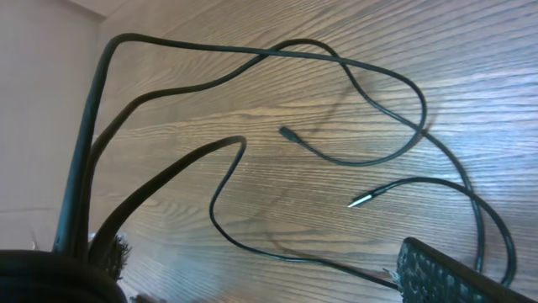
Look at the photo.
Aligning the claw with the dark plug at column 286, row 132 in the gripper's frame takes 1.0 inches to the right and 2.5 inches down.
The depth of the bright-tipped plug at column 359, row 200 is 12.0 inches.
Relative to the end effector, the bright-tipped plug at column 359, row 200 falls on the right.
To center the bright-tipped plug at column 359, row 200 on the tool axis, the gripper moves 4.0 inches to the right and 4.2 inches down.
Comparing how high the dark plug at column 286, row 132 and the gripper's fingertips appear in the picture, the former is higher.
